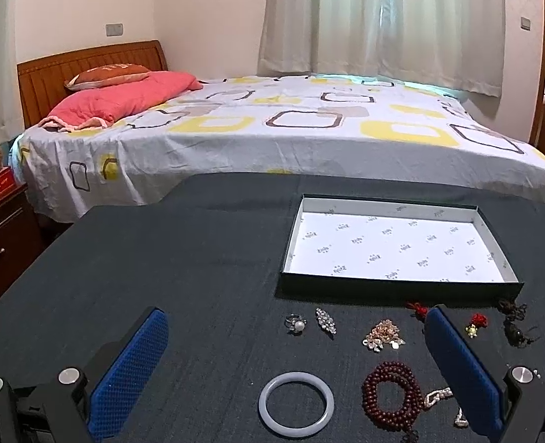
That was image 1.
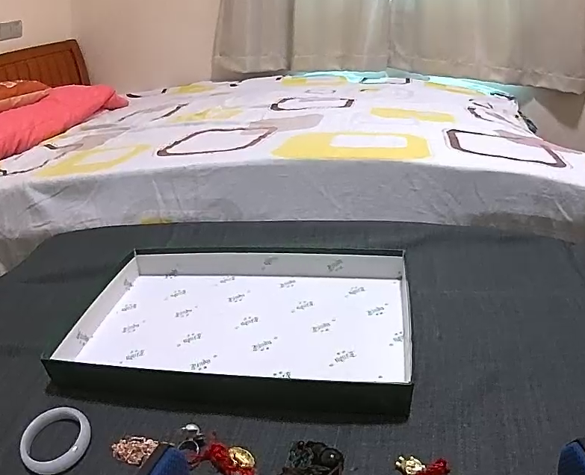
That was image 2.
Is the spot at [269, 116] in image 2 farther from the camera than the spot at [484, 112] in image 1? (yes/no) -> no
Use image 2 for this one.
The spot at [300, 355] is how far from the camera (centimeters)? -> 39.1 cm
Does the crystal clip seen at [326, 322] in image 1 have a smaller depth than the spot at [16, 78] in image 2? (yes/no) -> yes
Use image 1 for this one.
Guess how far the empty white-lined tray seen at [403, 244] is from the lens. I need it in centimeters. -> 45.0 cm
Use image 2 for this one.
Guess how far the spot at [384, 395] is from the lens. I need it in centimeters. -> 30.7 cm
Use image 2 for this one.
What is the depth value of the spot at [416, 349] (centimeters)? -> 38.7 cm
